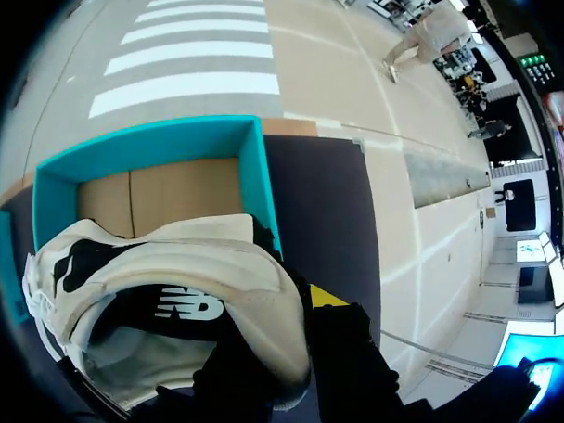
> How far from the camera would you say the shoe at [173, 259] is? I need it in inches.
3.0 inches
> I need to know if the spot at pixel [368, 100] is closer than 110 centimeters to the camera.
nope
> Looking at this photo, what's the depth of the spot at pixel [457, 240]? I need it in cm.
213.3 centimeters
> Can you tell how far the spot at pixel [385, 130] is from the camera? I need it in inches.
64.4 inches
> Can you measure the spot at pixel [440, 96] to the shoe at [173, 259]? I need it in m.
4.975 meters
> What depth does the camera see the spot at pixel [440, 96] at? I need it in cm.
263.0 centimeters
